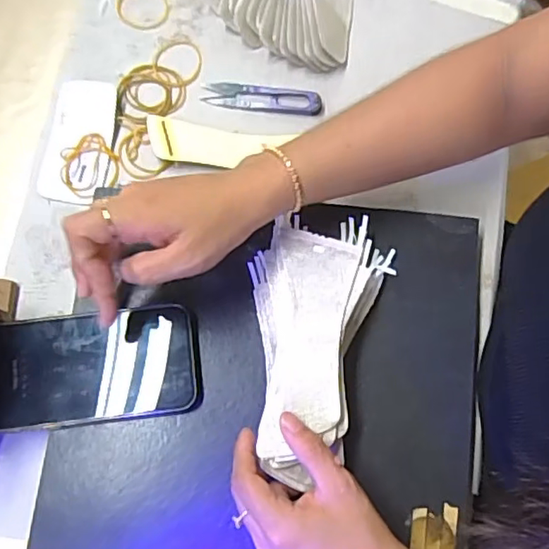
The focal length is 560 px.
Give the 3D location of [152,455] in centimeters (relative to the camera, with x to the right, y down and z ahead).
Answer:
(-8.8, 13.5, 40.2)

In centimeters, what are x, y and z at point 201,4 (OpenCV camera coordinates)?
(-6.1, -23.2, 54.2)

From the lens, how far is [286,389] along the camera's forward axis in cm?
36.5

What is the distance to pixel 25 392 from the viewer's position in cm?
40.5

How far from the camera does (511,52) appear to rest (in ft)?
1.21

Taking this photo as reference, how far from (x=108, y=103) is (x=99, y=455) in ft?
0.95

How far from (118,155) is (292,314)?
0.21m

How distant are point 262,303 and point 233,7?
26.8 cm

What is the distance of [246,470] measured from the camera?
1.123 ft

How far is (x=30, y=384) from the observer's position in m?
0.41

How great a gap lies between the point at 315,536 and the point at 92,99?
394 millimetres

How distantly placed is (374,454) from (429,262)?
15.5cm

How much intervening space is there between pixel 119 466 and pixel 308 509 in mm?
153

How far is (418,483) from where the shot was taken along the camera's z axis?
1.261ft

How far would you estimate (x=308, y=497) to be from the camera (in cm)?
33.5

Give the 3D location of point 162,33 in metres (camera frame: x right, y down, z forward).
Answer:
(-0.095, -0.204, 0.534)

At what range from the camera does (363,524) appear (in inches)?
12.75

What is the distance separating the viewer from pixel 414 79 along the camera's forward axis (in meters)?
0.40
